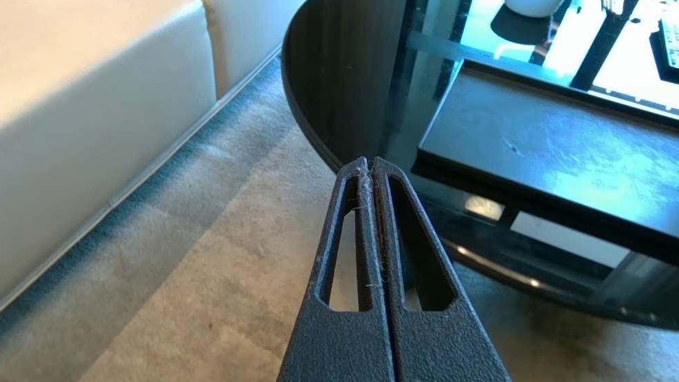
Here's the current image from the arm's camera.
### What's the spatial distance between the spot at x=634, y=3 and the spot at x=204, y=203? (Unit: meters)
Roughly 1.040 meters.

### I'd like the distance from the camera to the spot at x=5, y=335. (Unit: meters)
Roughly 0.811 meters.

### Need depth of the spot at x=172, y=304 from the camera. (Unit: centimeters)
Roughly 88.1 centimeters.

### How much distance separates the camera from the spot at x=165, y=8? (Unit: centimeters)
Roughly 86.9 centimeters.

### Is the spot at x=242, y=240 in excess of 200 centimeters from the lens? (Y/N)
N.

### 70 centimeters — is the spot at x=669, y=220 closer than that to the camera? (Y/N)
Y.

